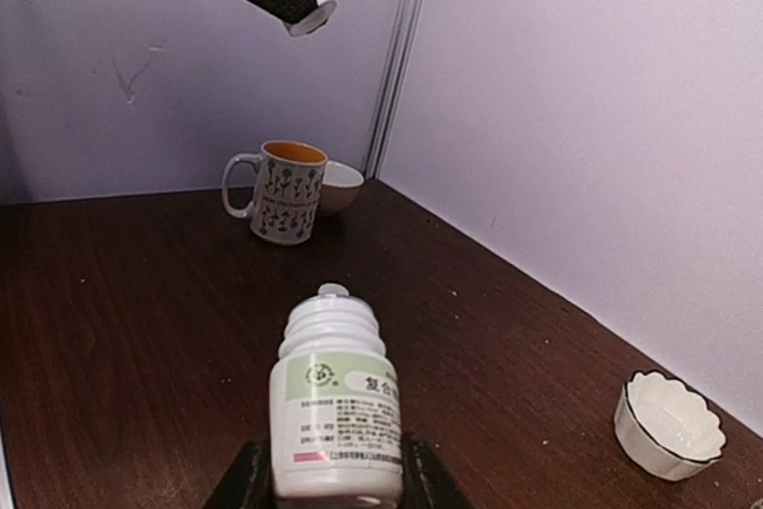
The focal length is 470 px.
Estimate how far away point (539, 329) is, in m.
0.546
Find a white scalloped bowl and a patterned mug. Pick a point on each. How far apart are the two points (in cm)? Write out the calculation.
White scalloped bowl: pixel (670, 432), depth ≈ 37.2 cm
Patterned mug: pixel (290, 168), depth ≈ 56.3 cm
Gap across the image ≈ 50.8 cm
Depth gap = 56.3 − 37.2 = 19.1 cm
Distance = √(gap across the image² + depth gap²) = √(50.8² + 19.1²) = 54.3 cm
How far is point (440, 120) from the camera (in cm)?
84.9
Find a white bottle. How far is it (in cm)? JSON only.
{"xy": [337, 460], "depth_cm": 7.5}
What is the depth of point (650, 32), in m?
0.522
